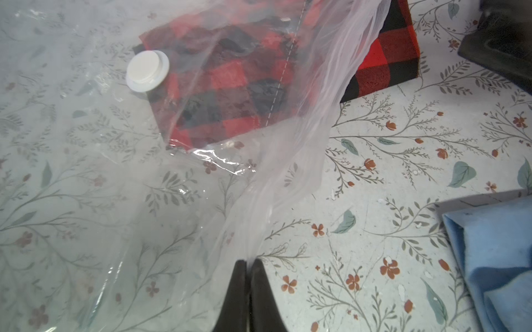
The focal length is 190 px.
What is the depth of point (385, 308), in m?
0.15
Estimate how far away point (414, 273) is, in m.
0.16
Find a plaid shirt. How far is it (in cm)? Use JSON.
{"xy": [220, 95], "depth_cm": 22.2}
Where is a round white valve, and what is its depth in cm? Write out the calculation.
Location: (148, 67)
Opposite edges: (126, 71), (168, 71)
Apparent size = 168 - 126 = 42 px
Physical size: about 5.3 cm
Distance from the camera = focal length * physical size / apparent size = 190 * 5.3 / 42 = 24.0 cm
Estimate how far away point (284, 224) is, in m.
0.18
